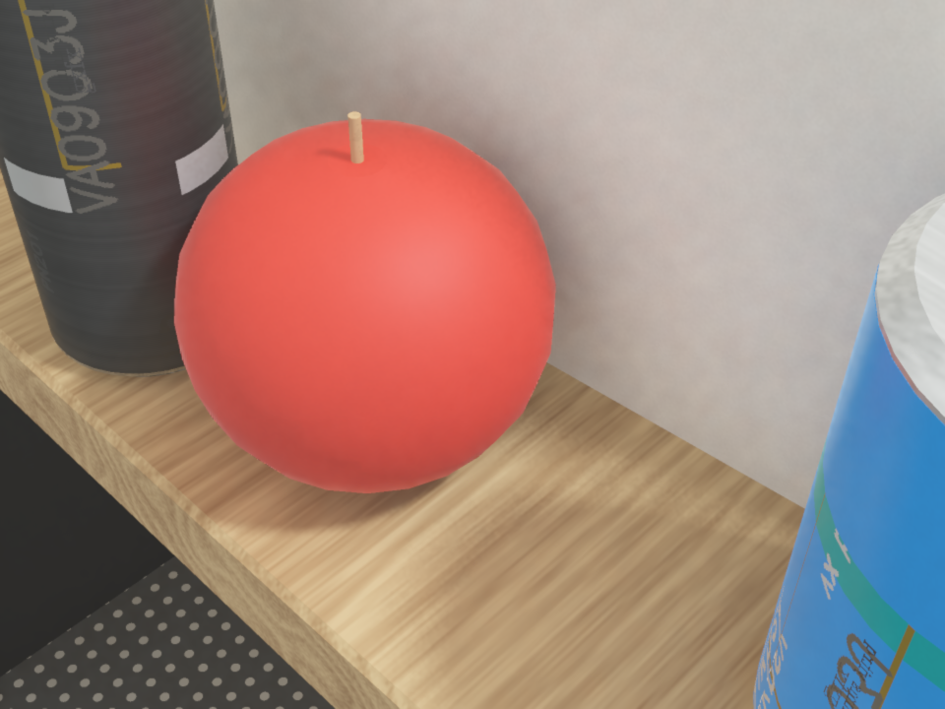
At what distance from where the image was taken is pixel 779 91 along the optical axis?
8.68 inches

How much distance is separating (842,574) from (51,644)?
88.6cm

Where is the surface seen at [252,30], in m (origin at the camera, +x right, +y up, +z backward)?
(-0.057, 0.084, -0.317)

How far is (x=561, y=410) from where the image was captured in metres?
0.296

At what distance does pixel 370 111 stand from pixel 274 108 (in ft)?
0.130

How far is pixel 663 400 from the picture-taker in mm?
286

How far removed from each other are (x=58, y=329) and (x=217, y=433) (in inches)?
1.88

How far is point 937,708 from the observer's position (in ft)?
0.561

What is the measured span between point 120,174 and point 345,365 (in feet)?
0.236

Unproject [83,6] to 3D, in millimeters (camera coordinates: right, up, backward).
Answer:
(-74, 66, -233)

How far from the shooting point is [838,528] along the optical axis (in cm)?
17.9

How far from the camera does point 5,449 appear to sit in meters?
0.824

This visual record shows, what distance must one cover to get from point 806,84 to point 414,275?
7.8cm

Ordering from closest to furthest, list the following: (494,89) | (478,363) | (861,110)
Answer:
1. (861,110)
2. (478,363)
3. (494,89)

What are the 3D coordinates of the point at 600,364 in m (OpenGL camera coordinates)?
(0.031, -0.002, -0.295)

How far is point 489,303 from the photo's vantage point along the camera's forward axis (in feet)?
0.772

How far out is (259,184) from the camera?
9.47 inches

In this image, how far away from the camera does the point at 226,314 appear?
234 mm

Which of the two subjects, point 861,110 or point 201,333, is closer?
point 861,110

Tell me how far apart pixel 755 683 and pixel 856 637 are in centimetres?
5.8

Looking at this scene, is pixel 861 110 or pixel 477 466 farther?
pixel 477 466

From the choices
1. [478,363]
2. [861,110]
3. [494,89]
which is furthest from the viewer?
[494,89]
